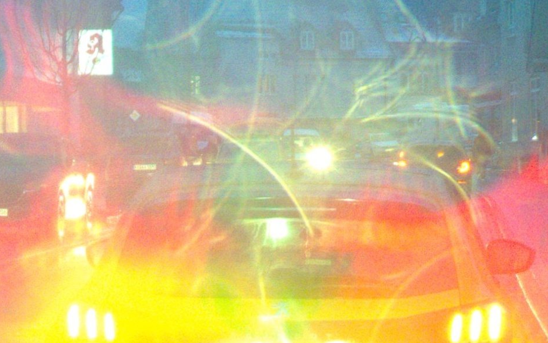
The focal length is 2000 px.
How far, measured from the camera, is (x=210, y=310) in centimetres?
614

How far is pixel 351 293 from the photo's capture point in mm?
6087

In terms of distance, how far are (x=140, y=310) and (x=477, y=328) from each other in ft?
3.46

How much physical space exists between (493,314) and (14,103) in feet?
135

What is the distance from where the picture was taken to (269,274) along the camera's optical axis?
20.3 ft

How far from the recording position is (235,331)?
20.1ft

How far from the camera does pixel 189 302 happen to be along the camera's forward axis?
20.1ft

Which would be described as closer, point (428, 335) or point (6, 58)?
point (428, 335)

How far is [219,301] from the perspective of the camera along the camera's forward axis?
20.1 feet

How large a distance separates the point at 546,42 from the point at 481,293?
61.9m

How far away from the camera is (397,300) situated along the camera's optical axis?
19.9ft

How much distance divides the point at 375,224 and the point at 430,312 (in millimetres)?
347

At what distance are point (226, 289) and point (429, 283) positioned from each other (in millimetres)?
629

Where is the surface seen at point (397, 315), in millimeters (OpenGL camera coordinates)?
(377, -434, -6072)

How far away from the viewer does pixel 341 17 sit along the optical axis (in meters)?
6.00

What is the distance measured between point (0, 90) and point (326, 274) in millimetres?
36995

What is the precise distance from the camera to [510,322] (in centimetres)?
631

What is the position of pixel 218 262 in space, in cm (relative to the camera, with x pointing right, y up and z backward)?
(-17, -28, -610)

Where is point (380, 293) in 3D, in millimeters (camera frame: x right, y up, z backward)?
(327, -369, -6086)

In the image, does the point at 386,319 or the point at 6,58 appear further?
the point at 6,58
